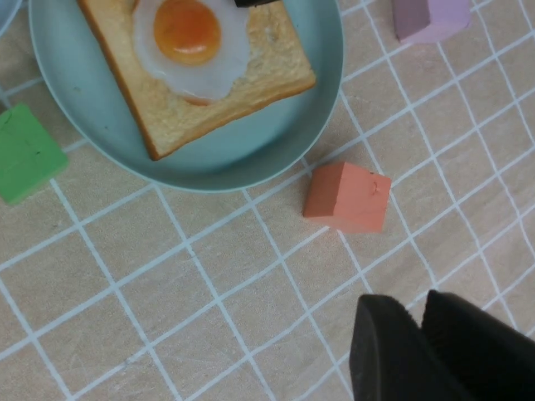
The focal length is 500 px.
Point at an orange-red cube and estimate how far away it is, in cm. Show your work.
Location: (349, 191)
Endpoints: (309, 189), (386, 206)
Apparent size = sqrt((386 - 309)^2 + (206 - 189)^2) = 79 px
Physical size ≈ 4.8 cm
Depth = focal length * physical size / apparent size = 500 * 4.8 / 79 = 30.4 cm
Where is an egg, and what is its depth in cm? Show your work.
Location: (190, 38)
Endpoints: (135, 52), (249, 52)
Apparent size = 249 - 135 = 114 px
Physical size ≈ 6.8 cm
Depth = focal length * physical size / apparent size = 500 * 6.8 / 114 = 29.8 cm
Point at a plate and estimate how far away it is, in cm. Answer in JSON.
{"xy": [249, 149], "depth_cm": 31.5}
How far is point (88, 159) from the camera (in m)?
0.282
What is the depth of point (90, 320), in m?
0.276
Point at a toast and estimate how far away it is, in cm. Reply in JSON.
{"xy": [175, 121], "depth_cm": 28.2}
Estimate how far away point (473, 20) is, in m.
0.388
